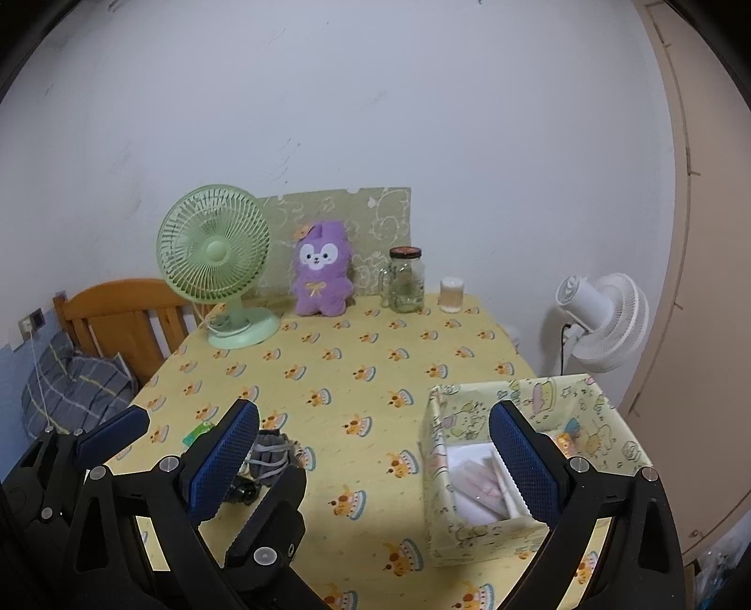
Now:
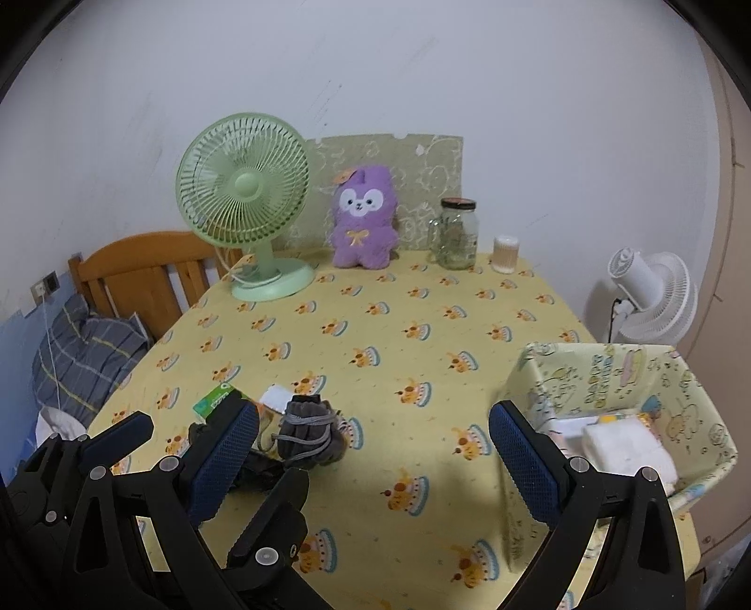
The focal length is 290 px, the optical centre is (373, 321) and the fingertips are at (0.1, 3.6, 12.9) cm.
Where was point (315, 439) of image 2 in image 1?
[275, 462]
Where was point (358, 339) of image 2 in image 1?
[314, 382]
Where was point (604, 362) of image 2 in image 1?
[510, 395]
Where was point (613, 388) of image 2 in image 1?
[526, 415]
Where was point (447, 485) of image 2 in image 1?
[380, 497]
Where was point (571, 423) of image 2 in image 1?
[481, 448]
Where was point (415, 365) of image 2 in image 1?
[360, 403]
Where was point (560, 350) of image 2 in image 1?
[462, 390]
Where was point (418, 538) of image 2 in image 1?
[357, 537]
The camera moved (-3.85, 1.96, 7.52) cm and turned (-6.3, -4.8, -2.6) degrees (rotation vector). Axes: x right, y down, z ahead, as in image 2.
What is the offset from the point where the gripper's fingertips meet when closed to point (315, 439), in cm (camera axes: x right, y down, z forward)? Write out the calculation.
In image 1: (275, 462)
Lens distortion: too large to triangulate
Depth by eye ≈ 21.4 cm
Right of the camera ≈ -4.6 cm
Down from the camera ≈ 9.4 cm
From the fingertips = (right, down, depth) - fingertips = (-4.6, 9.4, 21.4) - (0.1, 3.6, 12.9) = (-4.7, 5.8, 8.5) cm
Would the fingertips close on that exact spot? no
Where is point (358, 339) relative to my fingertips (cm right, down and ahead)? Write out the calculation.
In image 1: (314, 382)
Lens distortion: too large to triangulate
Depth by eye ≈ 38.9 cm
Right of the camera = (x - centre x) × depth / focal length = (358 - 373) × 38.9 / 290 = -2.0 cm
Down from the camera = (y - centre y) × depth / focal length = (339 - 321) × 38.9 / 290 = 2.4 cm
From the fingertips = (right, down, depth) - fingertips = (-2.0, 2.4, 38.9) - (0.1, 3.6, 12.9) = (-2.1, -1.2, 26.0) cm
Would the fingertips close on that exact spot? no
